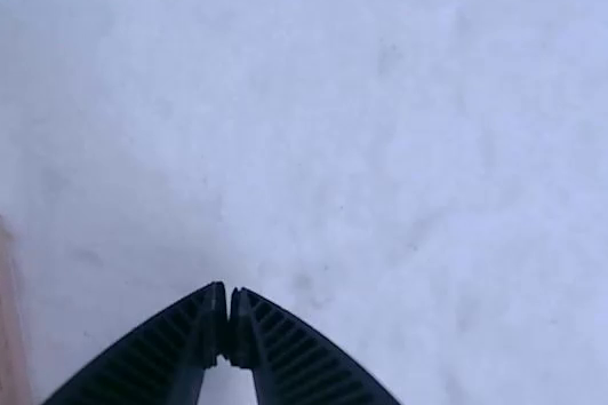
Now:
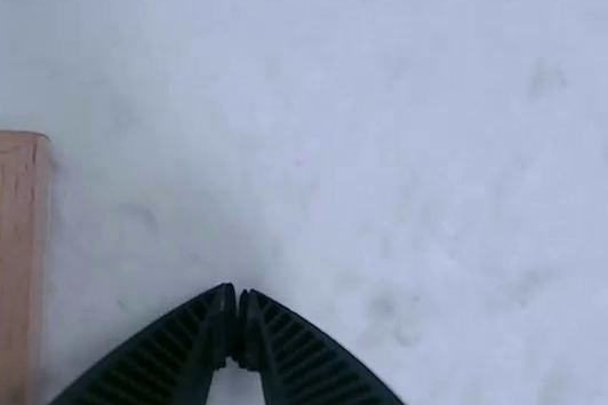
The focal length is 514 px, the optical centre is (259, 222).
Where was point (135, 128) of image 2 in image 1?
[66, 188]
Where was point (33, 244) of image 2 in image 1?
[2, 302]
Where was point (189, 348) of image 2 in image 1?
on the gripper
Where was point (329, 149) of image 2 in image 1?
[227, 162]
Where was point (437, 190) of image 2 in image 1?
[324, 172]
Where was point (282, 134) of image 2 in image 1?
[185, 160]
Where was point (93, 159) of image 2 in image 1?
[38, 222]
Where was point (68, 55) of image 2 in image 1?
[0, 145]
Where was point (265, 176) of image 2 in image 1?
[180, 199]
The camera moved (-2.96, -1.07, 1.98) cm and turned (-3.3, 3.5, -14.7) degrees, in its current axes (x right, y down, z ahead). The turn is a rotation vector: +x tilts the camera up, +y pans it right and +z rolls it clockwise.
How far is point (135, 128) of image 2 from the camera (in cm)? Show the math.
Match in image 1: (66, 188)
Lens distortion: small
With the camera's turn undone = (66, 188) rotated by (3.3, -3.5, 14.7) degrees = (47, 104)
Shift in x = 47 - 135 = -88 px
Pixels from centre = 47 - 259 = -212 px
Depth = (focal length · move right - pixels from centre · move ahead) / shift = (514 · (-2.96) - (-212) · 1.98) / (-88) = (-1521.44 - (-419.76)) / (-88) = -1101.68 / (-88) = 12.5 cm
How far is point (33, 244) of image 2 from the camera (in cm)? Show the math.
Match in image 1: (2, 302)
Lens distortion: small
With the camera's turn undone = (2, 302) rotated by (3.3, -3.5, 14.7) degrees = (-46, 201)
Shift in x = -46 - 33 = -79 px
Pixels from centre = -46 - 259 = -305 px
Depth = (focal length · move right - pixels from centre · move ahead) / shift = (514 · (-2.96) - (-305) · 1.98) / (-79) = (-1521.44 - (-603.9)) / (-79) = -917.54 / (-79) = 11.6 cm
